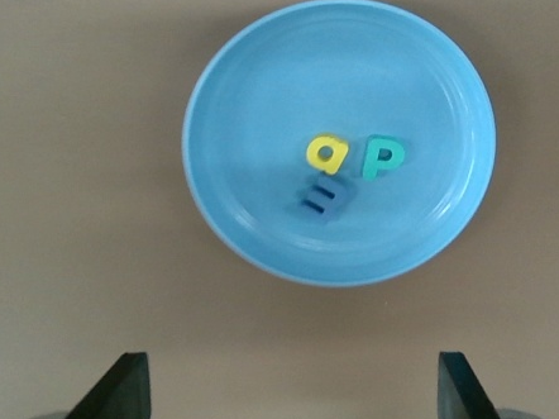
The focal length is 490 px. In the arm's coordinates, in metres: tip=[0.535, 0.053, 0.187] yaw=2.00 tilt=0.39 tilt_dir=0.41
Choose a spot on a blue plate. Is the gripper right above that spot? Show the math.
Blue plate: pixel (352, 70)
Going straight down, the gripper lands at: (311, 145)
Gap right in the picture ≈ 0.027 m
Gap up in the picture ≈ 0.048 m
Picture right, in the arm's axes = (cos(yaw), sin(yaw)) = (cos(2.00), sin(2.00)) = (-0.416, 0.909)
Picture up, in the arm's axes = (-sin(yaw), cos(yaw)) = (-0.909, -0.416)
Move = gap right × picture right + gap up × picture up = 0.027 × (-0.416, 0.909) + 0.048 × (-0.909, -0.416) = (-0.055, 0.005) m
New position = tip + move = (0.535, 0.053) + (-0.055, 0.005) = (0.480, 0.058) m
Length of the move = √((-0.055)² + 0.005²) = 0.055 m
Lined up (within 0.02 m)? 0.055 ≥ 0.02, so no
